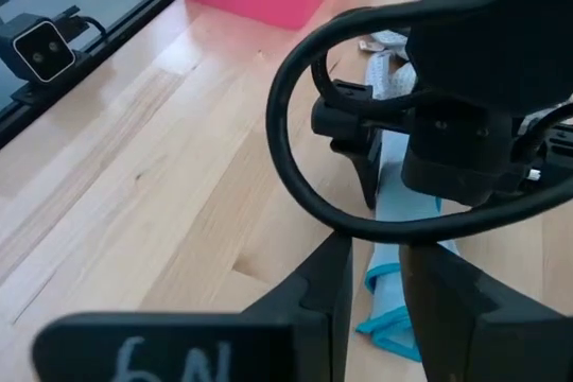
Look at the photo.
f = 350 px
[request] Relative to my fingertips, how far to the side is the blue towel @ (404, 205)? (in metres)
[reply] 0.039 right
[request] Given the gripper's current pointing direction, how far ahead of the fingertips is the blue towel? (in metres) Just the number.
[reply] 0.140
